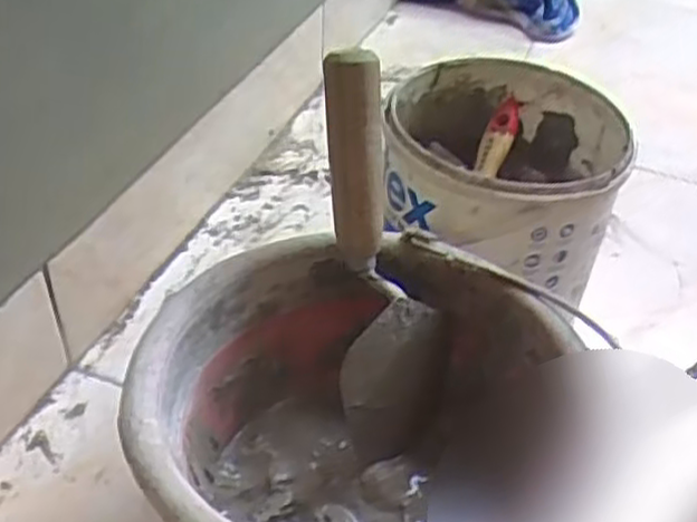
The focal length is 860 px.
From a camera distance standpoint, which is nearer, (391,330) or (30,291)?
(391,330)

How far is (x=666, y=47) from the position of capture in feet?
3.609

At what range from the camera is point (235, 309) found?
1.710ft

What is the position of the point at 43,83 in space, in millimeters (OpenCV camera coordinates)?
(-256, -149, 724)

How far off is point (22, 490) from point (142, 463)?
19.8 cm

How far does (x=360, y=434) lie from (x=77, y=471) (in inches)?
7.78

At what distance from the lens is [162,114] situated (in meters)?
0.833

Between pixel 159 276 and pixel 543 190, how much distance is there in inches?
13.22

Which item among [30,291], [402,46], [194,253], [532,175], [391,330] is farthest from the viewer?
[402,46]

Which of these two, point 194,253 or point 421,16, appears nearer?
point 194,253

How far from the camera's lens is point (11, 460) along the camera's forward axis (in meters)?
0.582

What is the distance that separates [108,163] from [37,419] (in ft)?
1.279

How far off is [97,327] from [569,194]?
0.366 meters

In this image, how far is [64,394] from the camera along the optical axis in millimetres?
627

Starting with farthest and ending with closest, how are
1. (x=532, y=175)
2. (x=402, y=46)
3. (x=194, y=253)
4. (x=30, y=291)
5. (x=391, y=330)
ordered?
(x=402, y=46) → (x=194, y=253) → (x=532, y=175) → (x=30, y=291) → (x=391, y=330)

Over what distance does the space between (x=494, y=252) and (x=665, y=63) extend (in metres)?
0.640

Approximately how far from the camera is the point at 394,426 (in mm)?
537

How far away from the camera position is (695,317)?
2.344 ft

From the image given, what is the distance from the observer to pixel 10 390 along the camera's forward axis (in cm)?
60.3

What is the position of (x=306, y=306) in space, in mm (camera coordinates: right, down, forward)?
(-27, 29, 551)

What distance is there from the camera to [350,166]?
0.511 meters

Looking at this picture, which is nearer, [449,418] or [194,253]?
[449,418]

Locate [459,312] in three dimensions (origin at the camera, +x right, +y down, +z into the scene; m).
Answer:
(0.070, 0.033, 0.536)
